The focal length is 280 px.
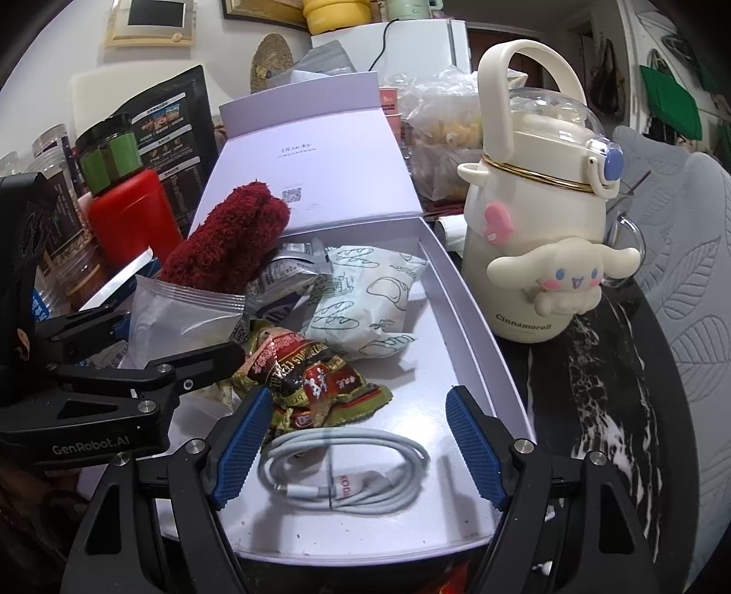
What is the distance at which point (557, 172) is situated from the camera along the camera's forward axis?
10.0cm

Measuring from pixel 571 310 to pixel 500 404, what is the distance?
0.069 metres

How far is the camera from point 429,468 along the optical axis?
12.9 cm

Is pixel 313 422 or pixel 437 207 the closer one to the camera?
pixel 313 422

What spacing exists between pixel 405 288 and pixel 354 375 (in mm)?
64

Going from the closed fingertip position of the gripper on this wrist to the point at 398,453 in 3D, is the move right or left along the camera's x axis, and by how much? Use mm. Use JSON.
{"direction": "right", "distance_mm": 20}

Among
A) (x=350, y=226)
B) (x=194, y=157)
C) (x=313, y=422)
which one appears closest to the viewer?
(x=313, y=422)

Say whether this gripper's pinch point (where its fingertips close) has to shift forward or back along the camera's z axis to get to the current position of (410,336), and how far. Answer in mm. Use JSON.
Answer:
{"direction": "forward", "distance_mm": 33}

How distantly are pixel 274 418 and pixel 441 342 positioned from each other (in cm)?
12.1

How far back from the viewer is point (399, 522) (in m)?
0.109

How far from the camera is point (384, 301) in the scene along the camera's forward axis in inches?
6.50

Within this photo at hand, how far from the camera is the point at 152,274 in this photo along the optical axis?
21.6cm

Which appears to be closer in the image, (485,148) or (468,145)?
(485,148)

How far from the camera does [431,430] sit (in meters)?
0.145

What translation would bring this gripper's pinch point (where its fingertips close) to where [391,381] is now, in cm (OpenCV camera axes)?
(1.9, 0.8, 4.4)

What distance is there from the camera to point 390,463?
5.31 inches

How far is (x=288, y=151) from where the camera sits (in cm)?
27.7

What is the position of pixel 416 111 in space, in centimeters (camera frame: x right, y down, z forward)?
(7.2, -25.0, 28.2)

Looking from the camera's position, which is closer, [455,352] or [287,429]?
[287,429]

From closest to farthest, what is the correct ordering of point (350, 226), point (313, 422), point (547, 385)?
point (313, 422) → point (547, 385) → point (350, 226)

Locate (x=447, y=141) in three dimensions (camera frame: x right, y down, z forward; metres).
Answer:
(0.116, -0.224, 0.309)

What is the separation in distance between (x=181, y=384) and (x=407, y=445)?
111mm

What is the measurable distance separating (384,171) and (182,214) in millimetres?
270

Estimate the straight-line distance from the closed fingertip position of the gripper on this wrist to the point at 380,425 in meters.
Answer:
0.038

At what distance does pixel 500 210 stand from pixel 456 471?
0.138 metres

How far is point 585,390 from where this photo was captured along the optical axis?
0.142 metres

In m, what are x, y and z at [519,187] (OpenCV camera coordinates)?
(0.081, -0.063, 0.115)
